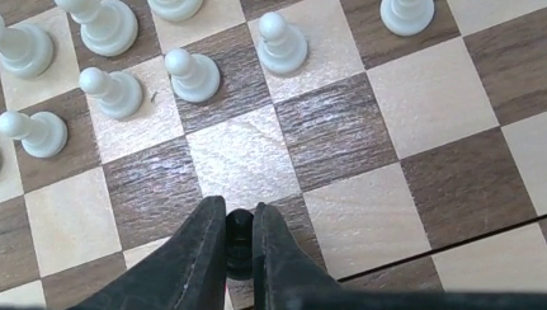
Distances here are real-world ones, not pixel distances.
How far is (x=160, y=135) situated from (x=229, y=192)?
1.20 inches

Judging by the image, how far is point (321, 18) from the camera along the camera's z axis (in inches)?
6.91

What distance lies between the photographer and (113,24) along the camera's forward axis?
180 millimetres

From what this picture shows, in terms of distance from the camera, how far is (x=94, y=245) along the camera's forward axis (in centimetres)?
17.8

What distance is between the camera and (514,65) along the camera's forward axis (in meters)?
0.16

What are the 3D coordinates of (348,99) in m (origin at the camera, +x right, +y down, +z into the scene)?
(0.023, -0.017, 0.170)

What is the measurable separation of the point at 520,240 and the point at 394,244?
0.115 feet

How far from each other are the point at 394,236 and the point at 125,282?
0.09 m

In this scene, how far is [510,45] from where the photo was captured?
16.3cm

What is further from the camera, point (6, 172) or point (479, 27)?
point (6, 172)

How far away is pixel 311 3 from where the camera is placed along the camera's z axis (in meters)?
0.18

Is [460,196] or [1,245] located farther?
[1,245]

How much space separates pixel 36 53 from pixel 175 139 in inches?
2.35

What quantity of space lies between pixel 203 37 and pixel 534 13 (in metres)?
0.10

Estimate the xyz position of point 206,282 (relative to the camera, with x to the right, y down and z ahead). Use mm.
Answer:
(-12, 23, 101)

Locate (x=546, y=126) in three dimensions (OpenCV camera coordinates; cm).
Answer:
(7.8, -0.8, 15.8)

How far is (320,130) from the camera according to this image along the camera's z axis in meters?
0.17

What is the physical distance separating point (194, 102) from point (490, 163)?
0.09 m

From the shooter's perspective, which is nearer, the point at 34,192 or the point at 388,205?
the point at 388,205

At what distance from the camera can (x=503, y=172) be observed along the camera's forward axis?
0.16 meters

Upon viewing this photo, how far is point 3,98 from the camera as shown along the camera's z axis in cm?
19.4
